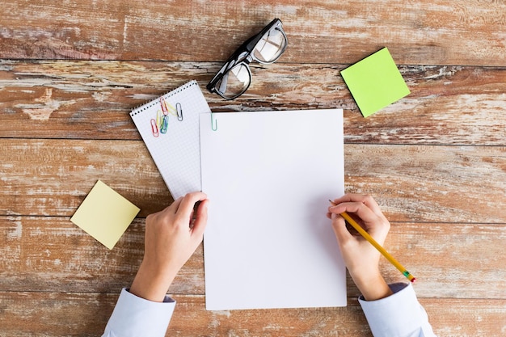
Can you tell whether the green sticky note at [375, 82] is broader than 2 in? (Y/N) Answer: Y
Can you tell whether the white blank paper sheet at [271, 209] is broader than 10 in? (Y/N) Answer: N
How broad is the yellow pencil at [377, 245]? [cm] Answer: 0.7 cm
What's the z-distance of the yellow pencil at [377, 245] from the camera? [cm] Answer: 99.7 cm
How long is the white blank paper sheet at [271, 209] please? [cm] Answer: 29.1 cm
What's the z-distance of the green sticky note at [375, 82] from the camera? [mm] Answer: 1058 mm
